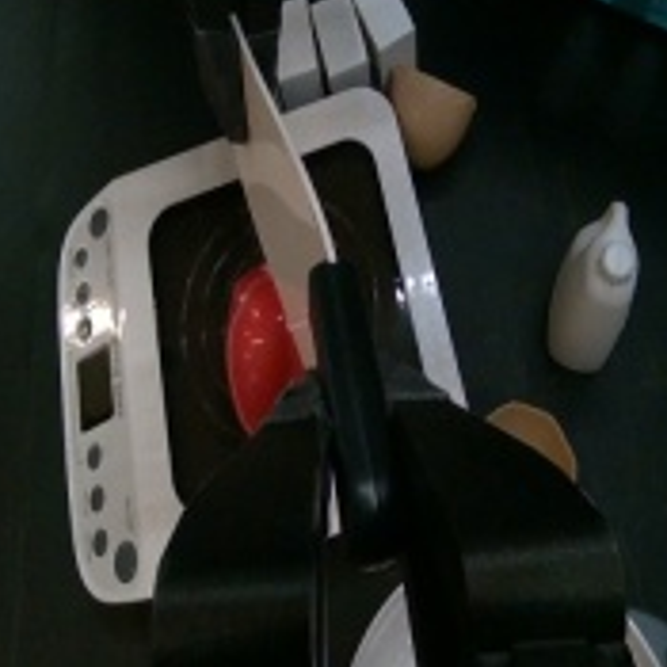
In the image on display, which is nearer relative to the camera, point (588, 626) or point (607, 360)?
point (588, 626)

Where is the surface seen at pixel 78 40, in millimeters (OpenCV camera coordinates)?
(-173, -149, 400)

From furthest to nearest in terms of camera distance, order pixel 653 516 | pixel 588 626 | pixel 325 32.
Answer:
1. pixel 325 32
2. pixel 653 516
3. pixel 588 626

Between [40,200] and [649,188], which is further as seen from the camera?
[40,200]

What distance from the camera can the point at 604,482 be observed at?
0.274 meters

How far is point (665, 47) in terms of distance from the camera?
0.327m

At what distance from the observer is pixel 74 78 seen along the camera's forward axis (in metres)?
0.391

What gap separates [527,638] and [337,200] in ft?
0.788

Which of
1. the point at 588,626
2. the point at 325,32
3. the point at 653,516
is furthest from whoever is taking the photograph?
the point at 325,32

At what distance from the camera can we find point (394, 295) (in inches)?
10.99

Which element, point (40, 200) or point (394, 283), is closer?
point (394, 283)

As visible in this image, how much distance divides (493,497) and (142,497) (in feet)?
0.723

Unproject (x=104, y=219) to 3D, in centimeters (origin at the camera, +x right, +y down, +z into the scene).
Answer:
(-12.0, -4.5, 31.2)

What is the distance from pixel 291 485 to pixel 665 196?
28.9 centimetres

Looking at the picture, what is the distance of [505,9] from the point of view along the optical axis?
35.0 cm

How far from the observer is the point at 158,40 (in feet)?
1.275

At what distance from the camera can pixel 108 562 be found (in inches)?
10.76

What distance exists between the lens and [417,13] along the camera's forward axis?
0.359 metres

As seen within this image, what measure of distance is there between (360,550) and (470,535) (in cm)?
3.2

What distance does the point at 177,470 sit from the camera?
0.899ft

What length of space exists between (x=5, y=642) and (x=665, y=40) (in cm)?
42.3

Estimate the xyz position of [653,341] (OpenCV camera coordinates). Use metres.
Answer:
(0.155, 0.003, 0.287)

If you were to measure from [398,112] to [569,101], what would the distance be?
0.332 ft
